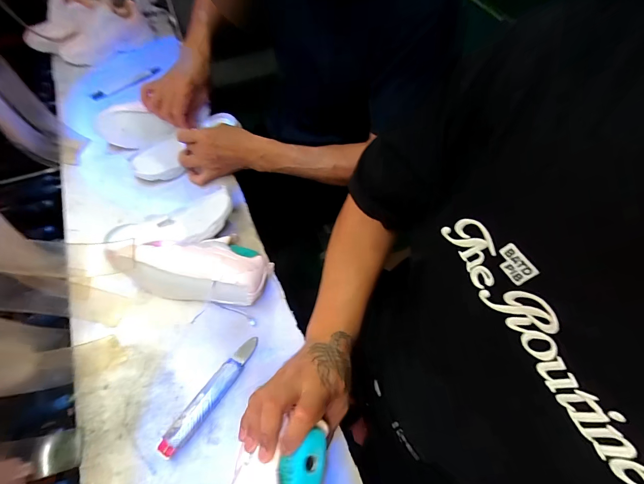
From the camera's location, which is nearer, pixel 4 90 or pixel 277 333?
pixel 277 333

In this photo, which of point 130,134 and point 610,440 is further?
point 130,134

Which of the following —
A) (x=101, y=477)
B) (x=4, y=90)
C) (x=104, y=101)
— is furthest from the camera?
(x=104, y=101)

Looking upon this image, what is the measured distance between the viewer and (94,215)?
1.866ft

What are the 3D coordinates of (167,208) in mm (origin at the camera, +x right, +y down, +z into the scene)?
(-276, -60, 584)

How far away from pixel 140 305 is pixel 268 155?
0.31 metres

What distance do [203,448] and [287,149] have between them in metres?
0.46

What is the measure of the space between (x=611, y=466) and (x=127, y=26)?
106.3 cm

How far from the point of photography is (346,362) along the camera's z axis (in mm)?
398

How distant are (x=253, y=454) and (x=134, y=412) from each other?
0.596ft

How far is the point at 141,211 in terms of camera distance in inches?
22.51

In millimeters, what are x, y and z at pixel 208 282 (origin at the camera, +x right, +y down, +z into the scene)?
(-156, 55, 447)

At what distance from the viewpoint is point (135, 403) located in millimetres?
419

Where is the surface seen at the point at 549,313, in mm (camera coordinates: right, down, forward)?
(164, 51, 235)

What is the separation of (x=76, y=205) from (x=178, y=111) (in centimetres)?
24.6

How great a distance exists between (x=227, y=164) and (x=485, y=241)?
0.46m

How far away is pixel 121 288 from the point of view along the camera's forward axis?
46.6 centimetres

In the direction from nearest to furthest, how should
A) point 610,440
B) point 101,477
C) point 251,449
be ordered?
point 610,440 < point 251,449 < point 101,477

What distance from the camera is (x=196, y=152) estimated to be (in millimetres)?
574

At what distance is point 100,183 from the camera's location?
60.7 centimetres

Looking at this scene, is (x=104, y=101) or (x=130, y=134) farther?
(x=104, y=101)

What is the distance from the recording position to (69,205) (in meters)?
0.58

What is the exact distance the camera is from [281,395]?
0.34 m
